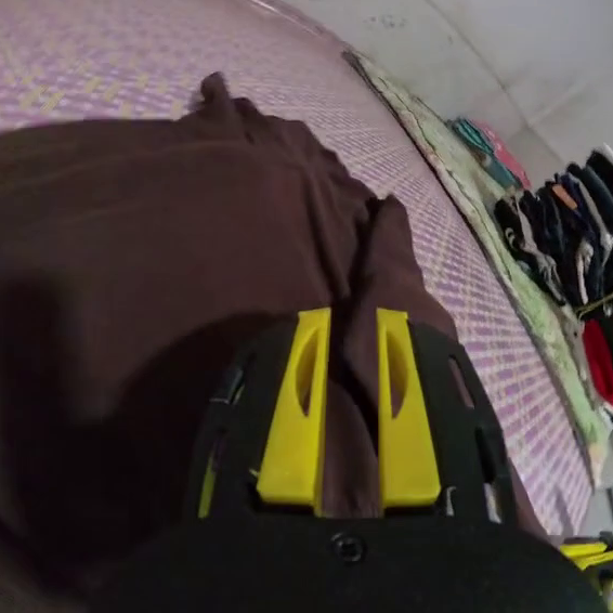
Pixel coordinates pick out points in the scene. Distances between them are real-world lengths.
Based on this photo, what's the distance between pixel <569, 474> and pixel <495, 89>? About 203.4 centimetres.
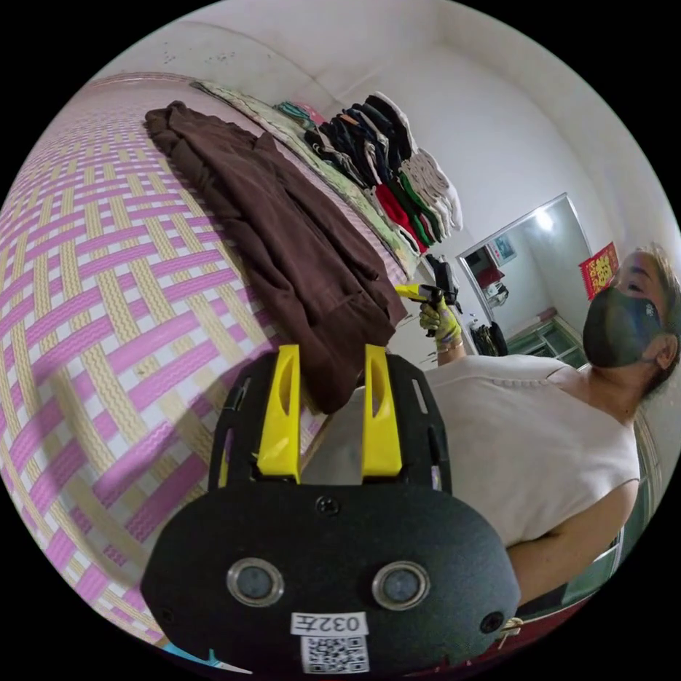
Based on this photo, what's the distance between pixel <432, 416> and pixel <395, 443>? About 2.1 centimetres.
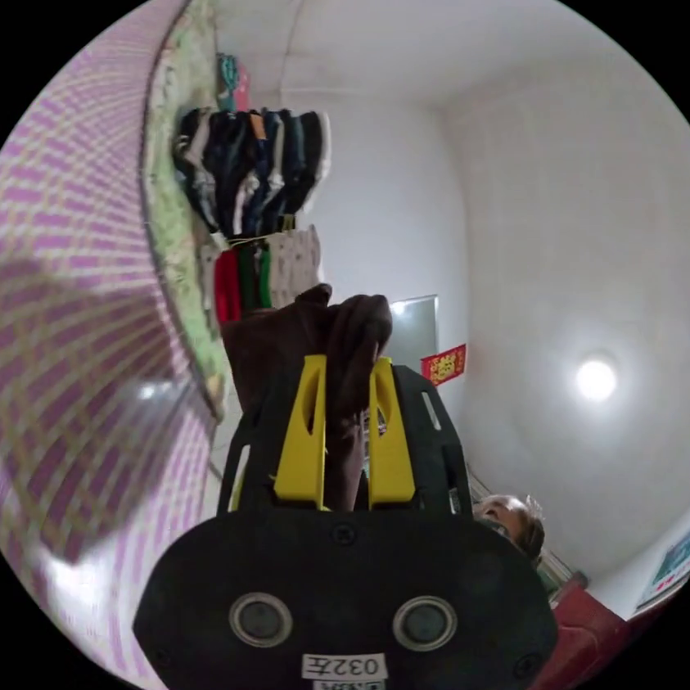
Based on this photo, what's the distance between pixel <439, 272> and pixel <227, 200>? About 204.3 centimetres.
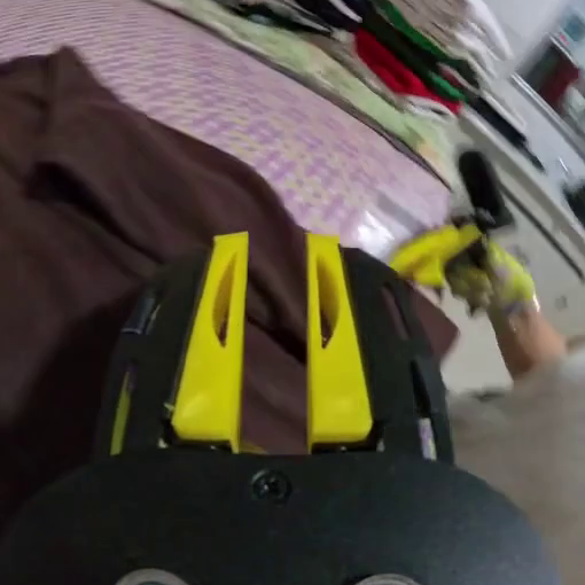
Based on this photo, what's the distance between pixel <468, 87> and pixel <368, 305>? About 96.0 centimetres.
